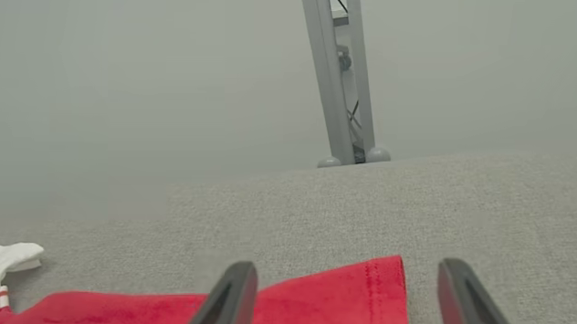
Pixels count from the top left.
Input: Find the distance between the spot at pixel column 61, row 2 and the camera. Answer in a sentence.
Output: From the viewpoint of this photo, the spot at pixel column 61, row 2 is 0.667 m away.
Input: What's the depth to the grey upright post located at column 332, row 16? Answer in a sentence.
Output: Looking through the camera, the grey upright post located at column 332, row 16 is about 0.639 m away.
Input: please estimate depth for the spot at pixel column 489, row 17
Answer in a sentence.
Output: The spot at pixel column 489, row 17 sits 0.594 m from the camera.
